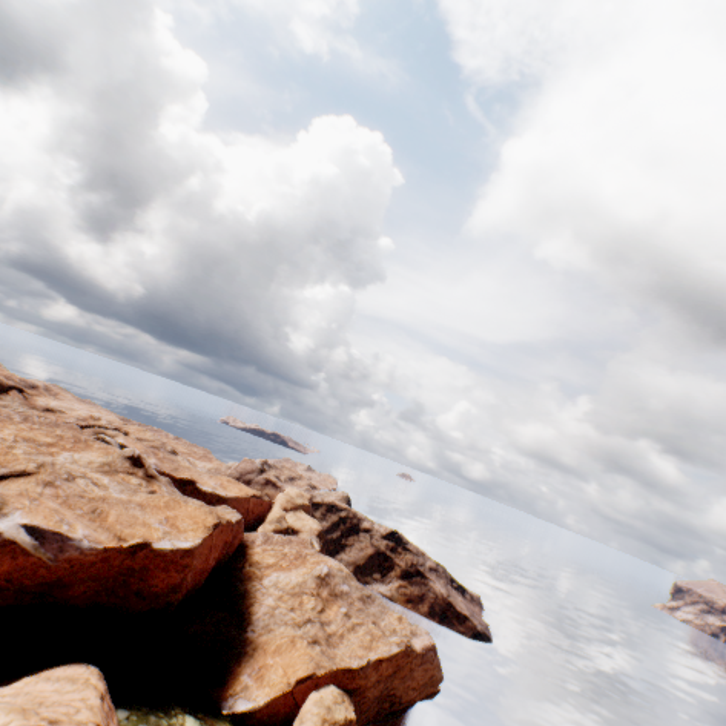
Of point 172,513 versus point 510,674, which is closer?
point 172,513

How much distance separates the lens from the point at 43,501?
3451 cm

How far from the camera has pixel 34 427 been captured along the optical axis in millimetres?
57177

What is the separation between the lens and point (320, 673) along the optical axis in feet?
132

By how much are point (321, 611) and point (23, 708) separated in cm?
3260

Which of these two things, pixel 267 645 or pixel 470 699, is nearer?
pixel 267 645

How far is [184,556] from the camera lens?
132 feet

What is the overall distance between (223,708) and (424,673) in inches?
794

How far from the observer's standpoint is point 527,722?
58.7 meters

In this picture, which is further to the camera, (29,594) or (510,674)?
(510,674)

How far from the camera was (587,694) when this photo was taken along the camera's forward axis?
7460 centimetres

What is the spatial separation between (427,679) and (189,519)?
90.5 ft

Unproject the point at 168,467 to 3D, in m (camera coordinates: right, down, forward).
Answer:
(-30.57, 16.38, 75.14)

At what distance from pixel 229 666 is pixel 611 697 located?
6527 cm

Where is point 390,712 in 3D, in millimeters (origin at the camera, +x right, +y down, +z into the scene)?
(2348, 33002, 47298)

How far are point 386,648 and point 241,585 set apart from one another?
1783 centimetres

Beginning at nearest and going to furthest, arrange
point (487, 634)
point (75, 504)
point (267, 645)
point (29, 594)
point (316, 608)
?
point (29, 594) → point (75, 504) → point (267, 645) → point (316, 608) → point (487, 634)

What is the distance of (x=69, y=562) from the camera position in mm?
32371

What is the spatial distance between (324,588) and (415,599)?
107ft

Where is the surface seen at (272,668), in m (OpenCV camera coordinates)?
(-7.63, 25.14, 40.63)

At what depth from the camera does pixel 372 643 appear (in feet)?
155

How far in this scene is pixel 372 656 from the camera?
1759 inches

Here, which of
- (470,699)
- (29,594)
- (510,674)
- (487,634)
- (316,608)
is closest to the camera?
(29,594)
